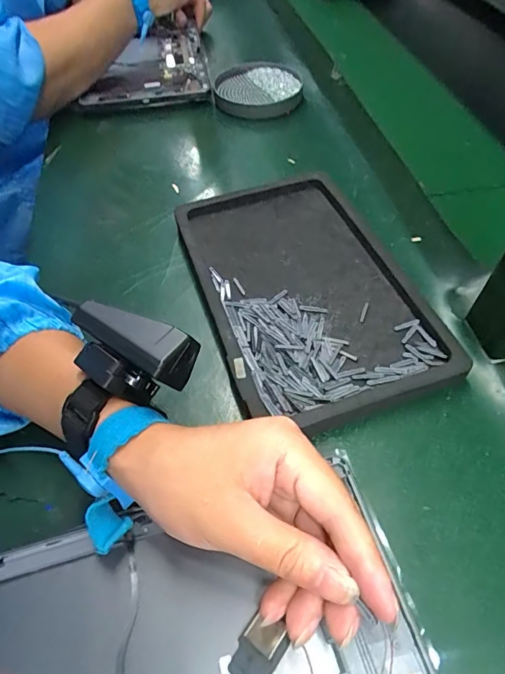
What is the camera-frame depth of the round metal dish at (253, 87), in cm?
55.9
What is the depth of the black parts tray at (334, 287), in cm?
35.7
